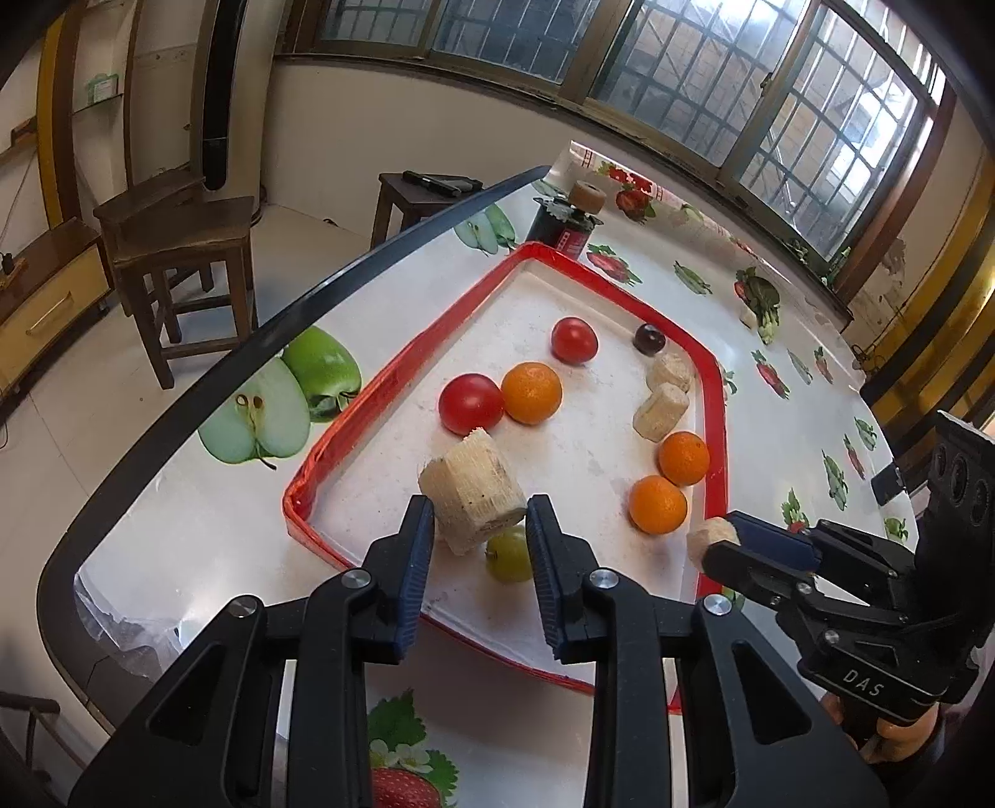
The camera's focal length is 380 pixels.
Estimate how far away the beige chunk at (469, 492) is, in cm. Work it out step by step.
Physical size ≈ 2.9 cm
Endpoints: (446, 453), (493, 534)
Size in pixels = √((493 - 446)² + (534 - 453)²) = 94 px
Depth = focal length · physical size / size in pixels = 380 · 2.9 / 94 = 11.7 cm
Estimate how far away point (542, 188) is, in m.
0.494
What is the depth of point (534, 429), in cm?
22.1
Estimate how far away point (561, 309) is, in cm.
31.0
